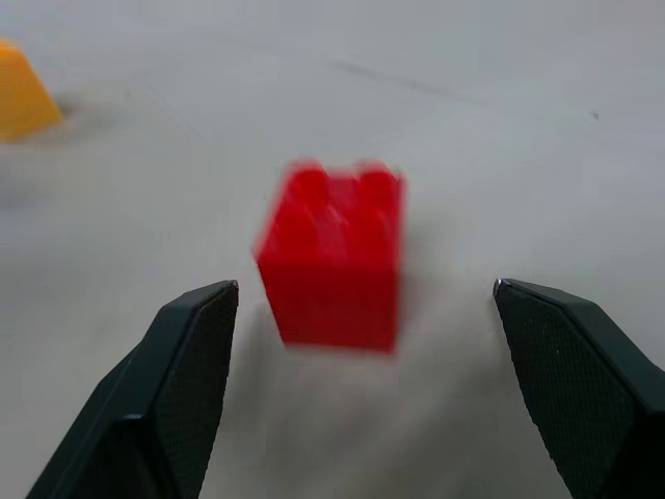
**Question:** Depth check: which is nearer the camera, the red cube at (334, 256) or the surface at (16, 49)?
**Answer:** It looks like the red cube at (334, 256) is nearer.

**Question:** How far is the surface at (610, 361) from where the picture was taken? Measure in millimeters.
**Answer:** It's about 63 millimeters away.

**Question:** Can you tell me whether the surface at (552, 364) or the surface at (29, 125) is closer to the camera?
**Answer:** The surface at (552, 364) is the nearer one.

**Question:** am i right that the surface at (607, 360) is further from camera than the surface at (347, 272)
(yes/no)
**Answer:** no

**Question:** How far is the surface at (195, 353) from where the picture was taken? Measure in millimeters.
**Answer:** Maybe 72 millimeters.

